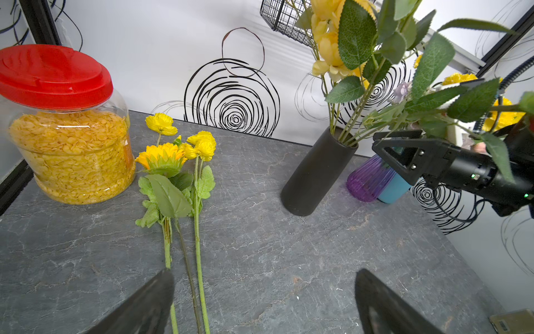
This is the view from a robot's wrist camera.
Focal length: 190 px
[request] Gripper needs to line up with the black vase at (318, 172). Right or left?
[reply] right
[request] Measured against the black vase at (318, 172), does the fuzzy green stem at (197, 232) sit left or right in the frame?
[reply] left
[request] Which way does the fuzzy green stem at (197, 232) have to go in the picture to reach the black vase at (318, 172)? Up or down?
[reply] up
